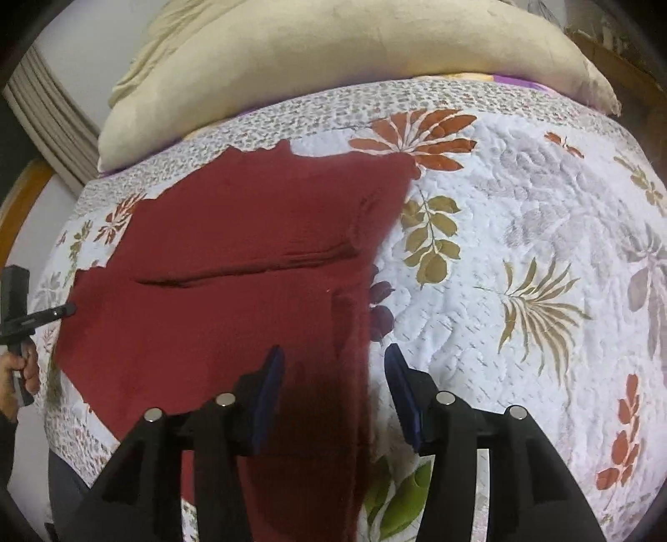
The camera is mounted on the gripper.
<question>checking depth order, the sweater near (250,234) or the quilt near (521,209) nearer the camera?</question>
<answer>the quilt</answer>
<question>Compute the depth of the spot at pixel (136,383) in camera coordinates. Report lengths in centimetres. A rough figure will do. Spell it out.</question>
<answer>eighteen centimetres</answer>
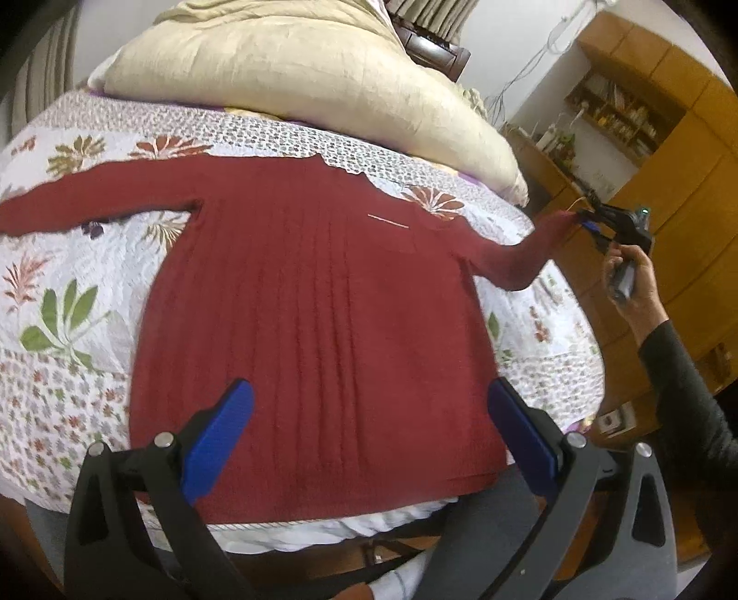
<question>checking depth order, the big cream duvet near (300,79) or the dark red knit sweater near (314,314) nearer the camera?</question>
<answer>the dark red knit sweater</answer>
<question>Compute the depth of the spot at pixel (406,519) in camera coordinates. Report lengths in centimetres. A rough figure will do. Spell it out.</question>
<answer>thirty-one centimetres</answer>
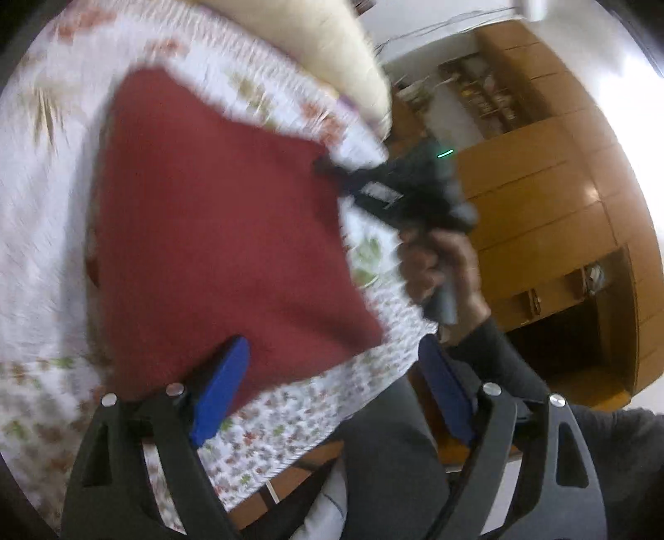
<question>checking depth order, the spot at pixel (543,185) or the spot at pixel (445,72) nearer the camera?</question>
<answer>the spot at pixel (543,185)</answer>
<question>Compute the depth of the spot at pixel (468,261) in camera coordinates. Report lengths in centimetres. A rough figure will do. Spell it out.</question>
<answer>twenty-five centimetres</answer>
